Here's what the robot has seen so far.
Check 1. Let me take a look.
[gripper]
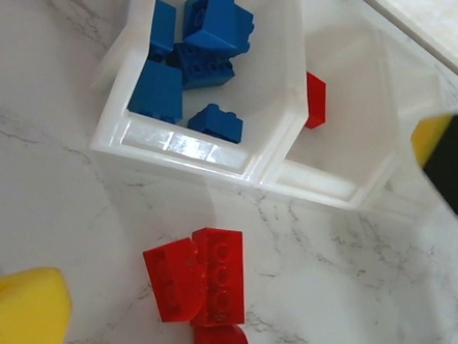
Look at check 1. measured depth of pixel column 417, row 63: 17.1 in.
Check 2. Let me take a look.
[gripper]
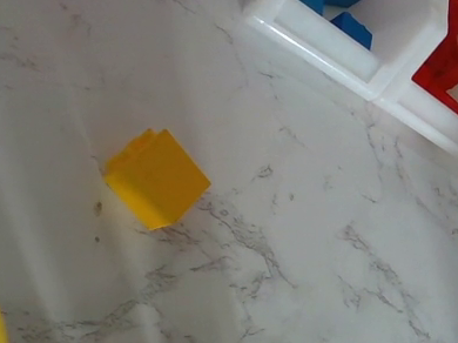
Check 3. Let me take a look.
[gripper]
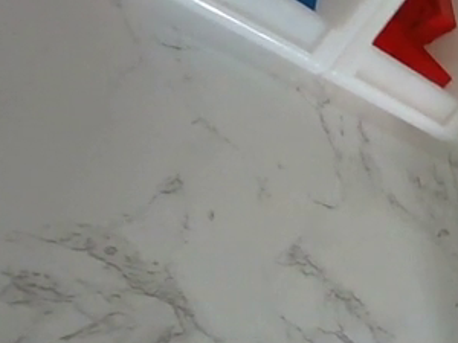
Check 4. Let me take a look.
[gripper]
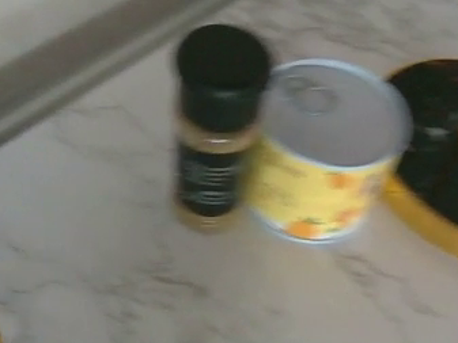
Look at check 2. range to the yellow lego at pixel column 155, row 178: 8.9 in.
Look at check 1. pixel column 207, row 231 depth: 11.0 in.
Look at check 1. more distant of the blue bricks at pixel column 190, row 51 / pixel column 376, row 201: Pixel column 376, row 201.
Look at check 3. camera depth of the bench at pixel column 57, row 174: 10.0 in.
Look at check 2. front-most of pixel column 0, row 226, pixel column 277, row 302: Pixel column 0, row 226.
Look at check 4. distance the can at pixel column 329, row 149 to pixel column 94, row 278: 5.0 in.
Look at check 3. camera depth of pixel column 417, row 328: 15.3 in.
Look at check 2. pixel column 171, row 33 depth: 11.3 in.
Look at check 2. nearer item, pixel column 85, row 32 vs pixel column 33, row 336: Pixel column 33, row 336.
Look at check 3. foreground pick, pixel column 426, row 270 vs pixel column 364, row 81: Pixel column 364, row 81.
